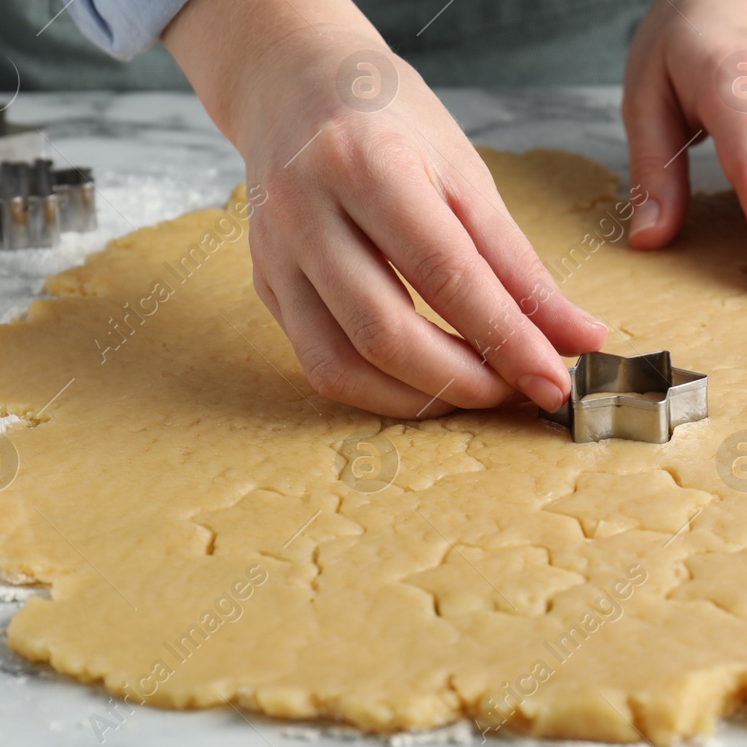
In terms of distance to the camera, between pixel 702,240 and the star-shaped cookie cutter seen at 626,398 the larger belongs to pixel 702,240.
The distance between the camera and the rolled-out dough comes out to 56.6 cm.
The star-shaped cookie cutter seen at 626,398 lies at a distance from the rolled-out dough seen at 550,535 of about 6.0 cm.
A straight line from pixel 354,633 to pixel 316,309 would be 11.2 cm long.
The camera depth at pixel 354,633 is 53.3 cm.
